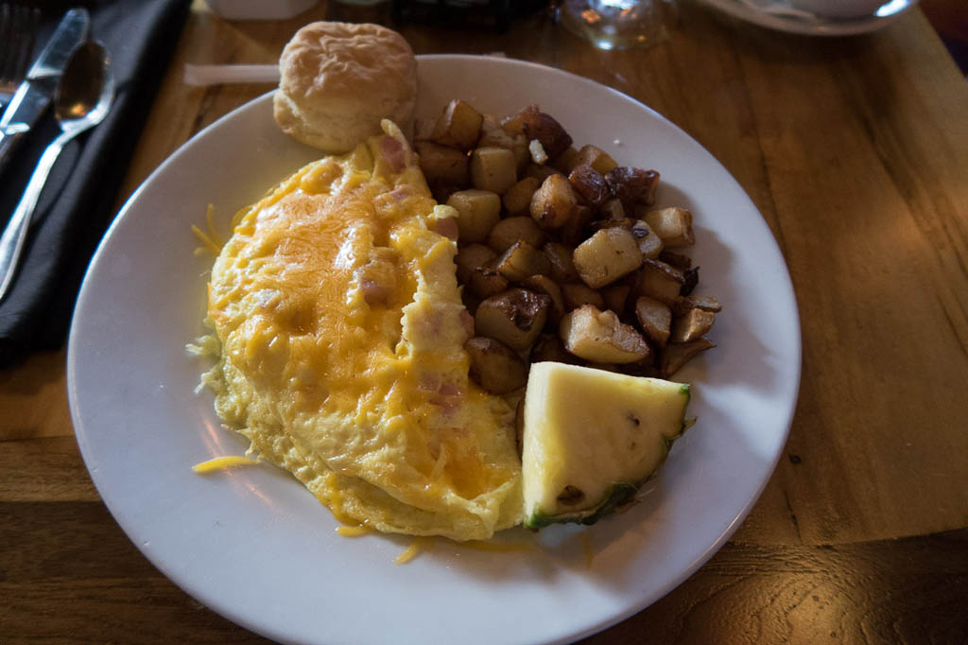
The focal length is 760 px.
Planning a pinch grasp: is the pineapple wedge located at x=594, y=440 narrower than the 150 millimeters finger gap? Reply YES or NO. YES
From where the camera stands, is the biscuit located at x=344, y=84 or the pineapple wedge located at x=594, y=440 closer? pineapple wedge
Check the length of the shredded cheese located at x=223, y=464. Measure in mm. 25
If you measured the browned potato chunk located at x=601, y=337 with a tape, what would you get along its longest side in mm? 37
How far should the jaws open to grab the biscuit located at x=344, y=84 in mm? 71
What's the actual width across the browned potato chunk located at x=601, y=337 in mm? 20
